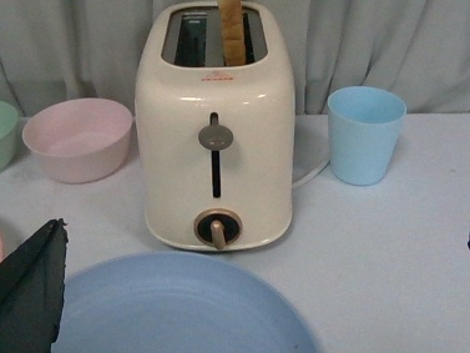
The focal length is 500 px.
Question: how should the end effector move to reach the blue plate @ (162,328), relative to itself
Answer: Left: 42 millimeters, down: 249 millimeters, forward: 158 millimeters.

